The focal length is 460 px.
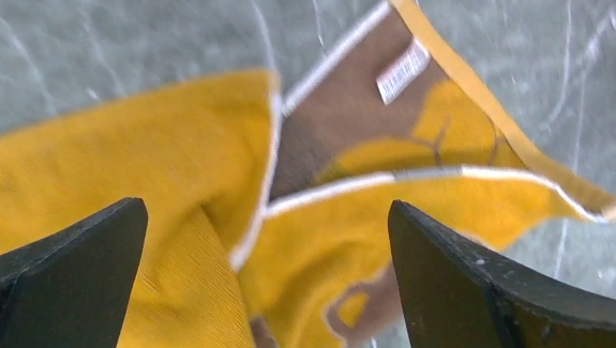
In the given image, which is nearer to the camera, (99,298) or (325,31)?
(99,298)

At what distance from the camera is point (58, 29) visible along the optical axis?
224mm

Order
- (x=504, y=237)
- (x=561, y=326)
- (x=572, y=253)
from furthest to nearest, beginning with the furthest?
(x=572, y=253), (x=504, y=237), (x=561, y=326)

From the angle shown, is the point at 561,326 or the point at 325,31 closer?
the point at 561,326

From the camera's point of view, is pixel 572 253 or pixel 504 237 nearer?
pixel 504 237

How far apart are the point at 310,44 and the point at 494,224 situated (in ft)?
0.576

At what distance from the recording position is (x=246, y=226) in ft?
0.805

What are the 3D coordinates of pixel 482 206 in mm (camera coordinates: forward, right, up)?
(314, 116, -21)

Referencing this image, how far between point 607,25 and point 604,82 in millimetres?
46

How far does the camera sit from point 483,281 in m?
0.086

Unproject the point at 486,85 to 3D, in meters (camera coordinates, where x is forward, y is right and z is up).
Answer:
(0.330, 0.126, 0.063)

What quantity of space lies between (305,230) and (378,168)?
64 mm

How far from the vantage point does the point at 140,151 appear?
9.34 inches

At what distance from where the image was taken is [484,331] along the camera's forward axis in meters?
0.082

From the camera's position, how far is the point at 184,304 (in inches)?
8.77

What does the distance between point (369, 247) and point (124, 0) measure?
199 mm

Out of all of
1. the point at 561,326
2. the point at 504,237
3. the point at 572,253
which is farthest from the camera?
the point at 572,253

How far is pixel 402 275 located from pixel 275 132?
148 millimetres

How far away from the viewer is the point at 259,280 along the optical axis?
0.871ft

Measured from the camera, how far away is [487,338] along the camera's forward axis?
81 mm

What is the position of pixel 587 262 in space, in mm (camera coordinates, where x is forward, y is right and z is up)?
(383, 224, -71)

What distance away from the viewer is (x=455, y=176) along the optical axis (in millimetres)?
301

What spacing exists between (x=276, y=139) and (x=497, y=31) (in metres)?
0.188
